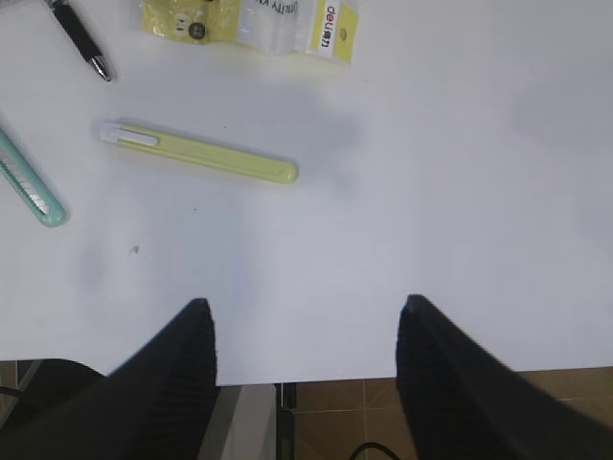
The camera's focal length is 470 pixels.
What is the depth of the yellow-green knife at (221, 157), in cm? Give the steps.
Physical size ≈ 13.0 cm
Edges: (101, 129), (297, 176)
Apparent size = √((297 − 101)² + (176 − 129)²) = 202 px
Distance = focal length × physical size ÷ apparent size = 470 × 13.0 ÷ 202 = 30.2 cm
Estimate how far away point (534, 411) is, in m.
0.070
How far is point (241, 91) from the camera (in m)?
0.318
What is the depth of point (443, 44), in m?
0.320
